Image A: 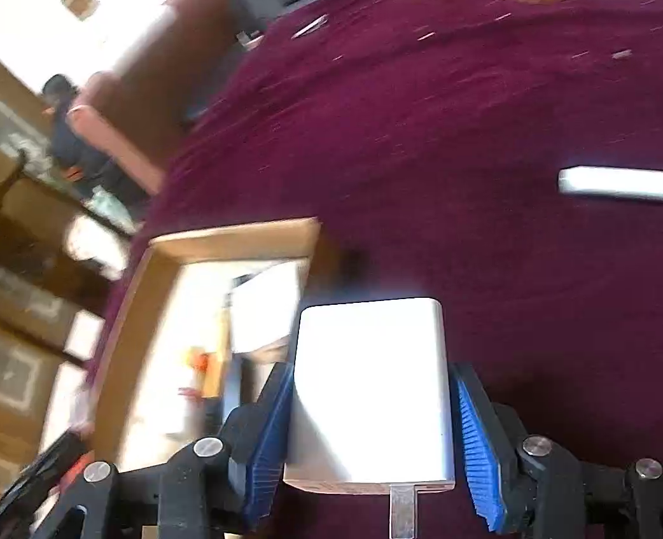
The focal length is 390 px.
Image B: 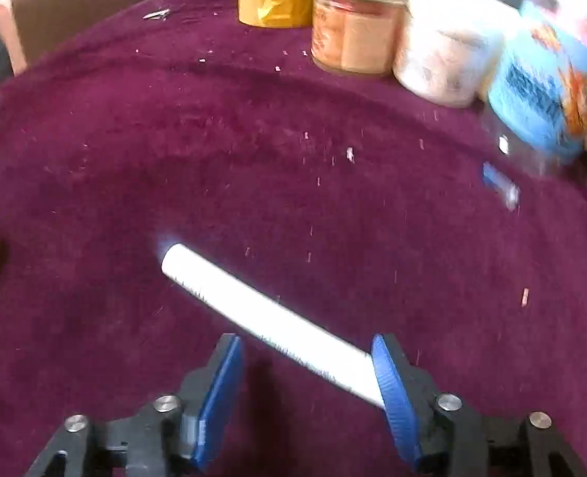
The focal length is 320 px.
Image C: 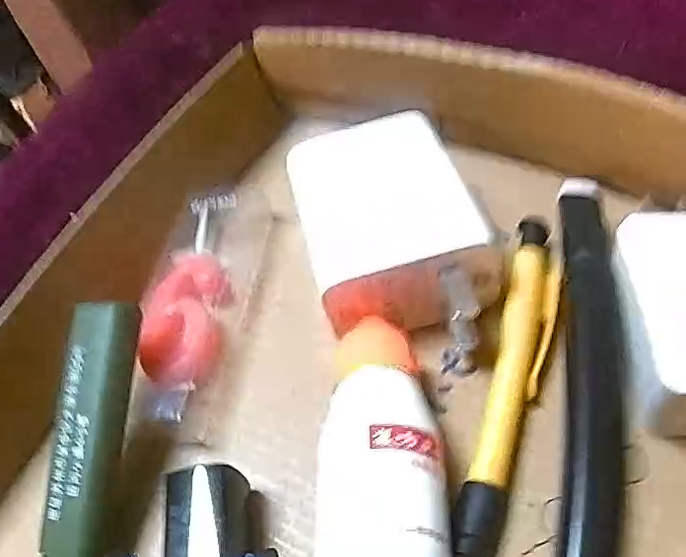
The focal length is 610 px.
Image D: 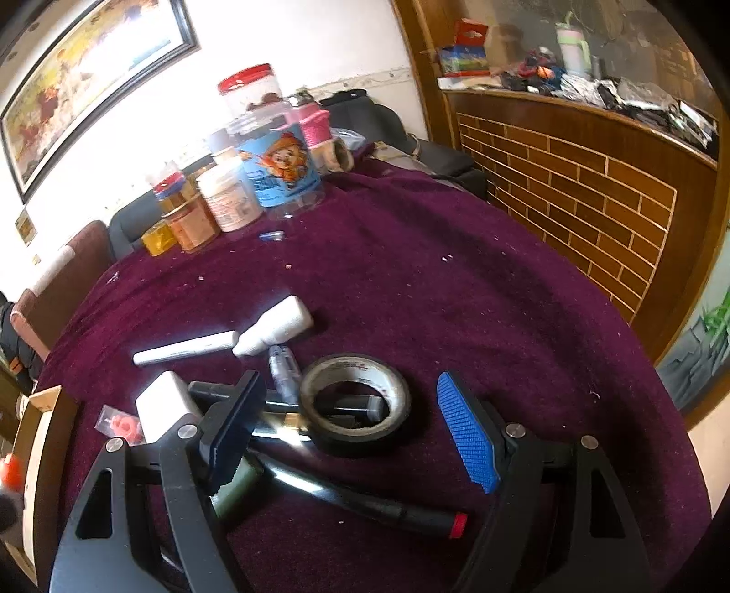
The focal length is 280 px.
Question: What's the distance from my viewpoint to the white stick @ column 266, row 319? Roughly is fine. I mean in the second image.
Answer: 13 cm

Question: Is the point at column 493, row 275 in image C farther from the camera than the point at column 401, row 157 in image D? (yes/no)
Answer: no

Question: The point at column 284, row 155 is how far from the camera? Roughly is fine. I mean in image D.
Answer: 32 cm

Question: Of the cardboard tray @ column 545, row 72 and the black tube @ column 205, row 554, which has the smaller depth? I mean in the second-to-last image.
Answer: the black tube

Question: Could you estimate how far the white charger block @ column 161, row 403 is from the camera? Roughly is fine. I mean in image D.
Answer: 16 cm

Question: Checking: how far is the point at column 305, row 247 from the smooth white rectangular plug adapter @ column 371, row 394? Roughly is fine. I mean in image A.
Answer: 15 cm

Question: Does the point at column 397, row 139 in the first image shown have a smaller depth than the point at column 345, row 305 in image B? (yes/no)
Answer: no

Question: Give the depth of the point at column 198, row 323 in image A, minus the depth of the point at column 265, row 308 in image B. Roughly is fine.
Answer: 16 cm

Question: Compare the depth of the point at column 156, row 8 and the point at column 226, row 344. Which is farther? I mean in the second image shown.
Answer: the point at column 156, row 8

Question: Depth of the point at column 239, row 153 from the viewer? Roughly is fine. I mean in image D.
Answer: 32 cm

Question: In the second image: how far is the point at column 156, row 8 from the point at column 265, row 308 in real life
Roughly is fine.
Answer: 58 cm

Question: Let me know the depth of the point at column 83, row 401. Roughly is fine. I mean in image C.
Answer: 14 cm

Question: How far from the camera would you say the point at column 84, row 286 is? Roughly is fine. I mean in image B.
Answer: 14 cm

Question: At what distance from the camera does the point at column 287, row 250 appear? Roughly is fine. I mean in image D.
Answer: 31 cm

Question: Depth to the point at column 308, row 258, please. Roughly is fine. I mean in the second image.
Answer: 16 cm

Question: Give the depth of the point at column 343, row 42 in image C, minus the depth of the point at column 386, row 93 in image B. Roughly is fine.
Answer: -6 cm

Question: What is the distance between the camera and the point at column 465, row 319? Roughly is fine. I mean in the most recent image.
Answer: 18 cm

